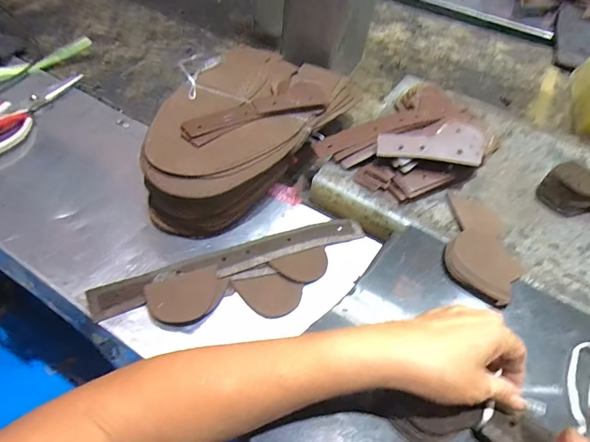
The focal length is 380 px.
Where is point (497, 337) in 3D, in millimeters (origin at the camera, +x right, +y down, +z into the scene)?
(135, 78, 254)

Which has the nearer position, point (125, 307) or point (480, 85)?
point (125, 307)

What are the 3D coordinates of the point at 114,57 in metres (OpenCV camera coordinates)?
(-0.308, -0.280, 0.652)

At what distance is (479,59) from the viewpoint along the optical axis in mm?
770

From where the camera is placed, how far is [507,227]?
429 millimetres

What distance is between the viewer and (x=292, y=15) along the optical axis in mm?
585

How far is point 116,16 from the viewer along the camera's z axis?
73.4cm

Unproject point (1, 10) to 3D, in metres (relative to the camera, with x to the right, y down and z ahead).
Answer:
(-0.507, -0.365, 0.658)

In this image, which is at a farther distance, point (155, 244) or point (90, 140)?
point (90, 140)

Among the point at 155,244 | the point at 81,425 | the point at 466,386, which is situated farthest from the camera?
the point at 155,244

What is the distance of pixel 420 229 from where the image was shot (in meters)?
0.413

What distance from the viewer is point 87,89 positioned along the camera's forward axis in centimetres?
58.8

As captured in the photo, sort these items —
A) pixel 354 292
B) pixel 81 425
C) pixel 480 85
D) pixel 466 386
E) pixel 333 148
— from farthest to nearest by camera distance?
pixel 480 85 → pixel 333 148 → pixel 354 292 → pixel 466 386 → pixel 81 425

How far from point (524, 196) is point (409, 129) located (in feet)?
0.533

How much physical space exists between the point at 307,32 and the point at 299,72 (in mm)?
80

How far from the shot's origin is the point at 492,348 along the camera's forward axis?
0.828 ft

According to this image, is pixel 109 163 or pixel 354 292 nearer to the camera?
pixel 354 292

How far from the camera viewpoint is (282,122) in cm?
45.2

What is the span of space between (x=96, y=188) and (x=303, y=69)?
0.327 m

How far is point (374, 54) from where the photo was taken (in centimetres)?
74.4

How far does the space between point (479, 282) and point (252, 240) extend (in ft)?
0.771

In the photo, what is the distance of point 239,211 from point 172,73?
341 mm

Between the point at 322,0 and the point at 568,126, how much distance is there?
17.98 inches
